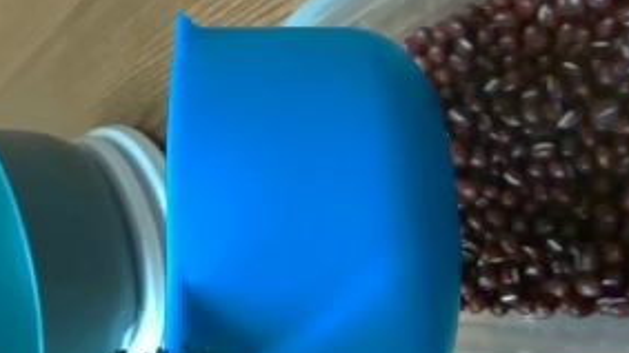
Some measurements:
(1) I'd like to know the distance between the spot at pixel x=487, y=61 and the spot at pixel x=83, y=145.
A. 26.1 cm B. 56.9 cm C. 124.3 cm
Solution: A
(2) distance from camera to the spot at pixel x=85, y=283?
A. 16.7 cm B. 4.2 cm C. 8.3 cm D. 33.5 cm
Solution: D
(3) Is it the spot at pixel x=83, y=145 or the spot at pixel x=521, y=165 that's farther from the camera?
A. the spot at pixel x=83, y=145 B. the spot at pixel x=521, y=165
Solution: A
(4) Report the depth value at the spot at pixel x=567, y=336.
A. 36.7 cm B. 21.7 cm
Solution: B
